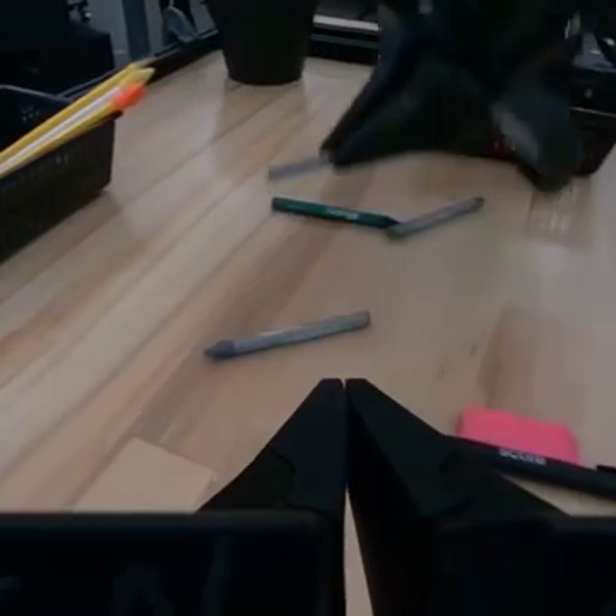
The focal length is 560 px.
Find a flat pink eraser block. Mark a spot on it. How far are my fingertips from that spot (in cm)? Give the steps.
Where the fingertips would meet: at (351, 410), depth ≈ 11.0 cm
Flat pink eraser block: at (517, 433), depth ≈ 23.8 cm
Ahead = object depth − fingertip depth = 23.8 − 11.0 = 12.8 cm
Right of the fingertips ≈ 8.4 cm
Down from the fingertips ≈ 3.3 cm
Total distance = √(ahead² + right² + down²) = √(12.8² + 8.4² + 3.3²) = 15.7 cm
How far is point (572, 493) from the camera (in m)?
0.224
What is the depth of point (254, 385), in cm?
26.3
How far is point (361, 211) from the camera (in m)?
0.389
